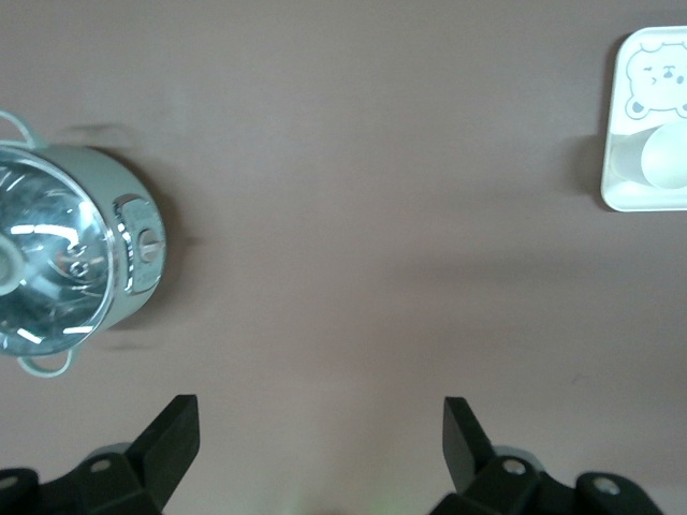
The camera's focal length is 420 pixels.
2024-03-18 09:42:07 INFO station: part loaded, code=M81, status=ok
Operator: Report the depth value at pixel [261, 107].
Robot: The scene depth at pixel [261, 107] is 542 millimetres.
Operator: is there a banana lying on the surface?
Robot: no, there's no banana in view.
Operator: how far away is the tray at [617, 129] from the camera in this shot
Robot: In camera coordinates, the tray at [617, 129] has a depth of 528 millimetres.
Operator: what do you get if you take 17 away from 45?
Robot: 28
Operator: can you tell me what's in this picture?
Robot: it's a view of a plain, light surface with a pale green electric pot with a clear lid on the left, a white tray with a bear drawing and a white cup on the right, and two black gripper fingers at the bottom.
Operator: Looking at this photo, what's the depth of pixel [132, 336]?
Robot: Looking through the camera, pixel [132, 336] is about 625 millimetres away.
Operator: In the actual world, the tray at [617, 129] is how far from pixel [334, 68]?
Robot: From the tray at [617, 129] to pixel [334, 68] it is 371 millimetres.
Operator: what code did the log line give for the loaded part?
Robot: the log gives the code as M81.
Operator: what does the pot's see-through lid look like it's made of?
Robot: it looks like it's made of glass or clear plastic.
